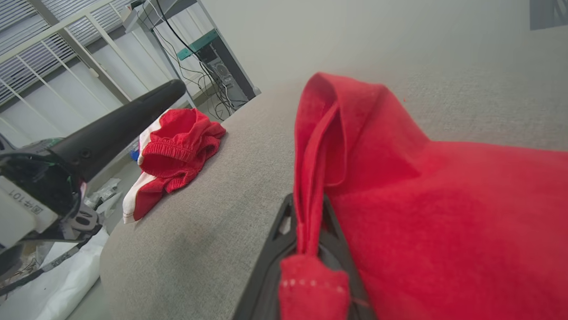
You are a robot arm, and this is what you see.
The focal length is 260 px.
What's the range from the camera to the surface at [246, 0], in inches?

approximately 34.5 in

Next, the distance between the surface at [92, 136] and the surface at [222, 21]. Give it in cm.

approximately 103.3 cm

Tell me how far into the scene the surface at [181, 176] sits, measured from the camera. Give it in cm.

approximately 34.9 cm

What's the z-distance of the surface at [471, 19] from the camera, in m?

approximately 0.494 m

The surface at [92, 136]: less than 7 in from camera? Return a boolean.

true

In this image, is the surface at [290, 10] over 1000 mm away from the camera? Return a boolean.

false

